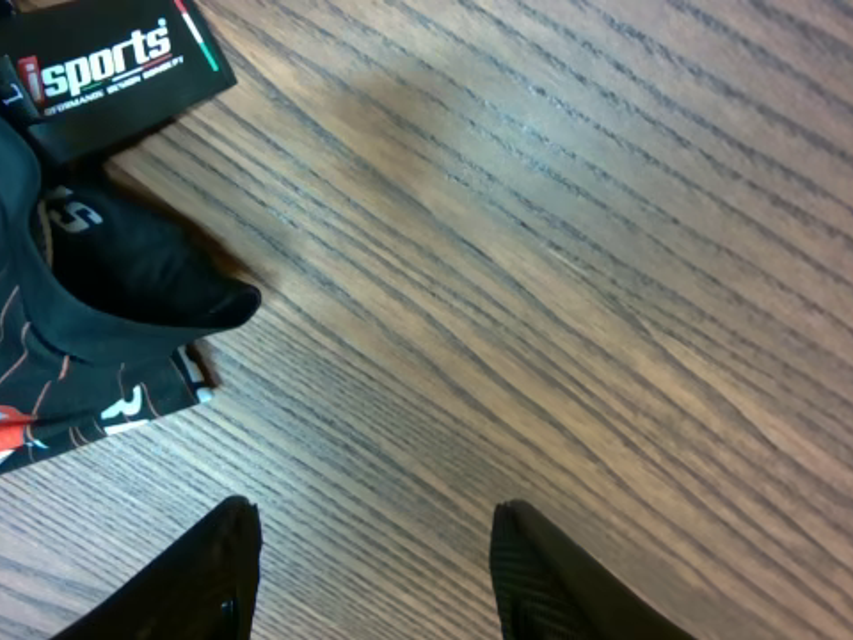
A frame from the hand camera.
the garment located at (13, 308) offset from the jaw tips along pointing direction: 5.9 cm.
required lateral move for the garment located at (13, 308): Left.
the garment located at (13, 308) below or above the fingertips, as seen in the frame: Above.
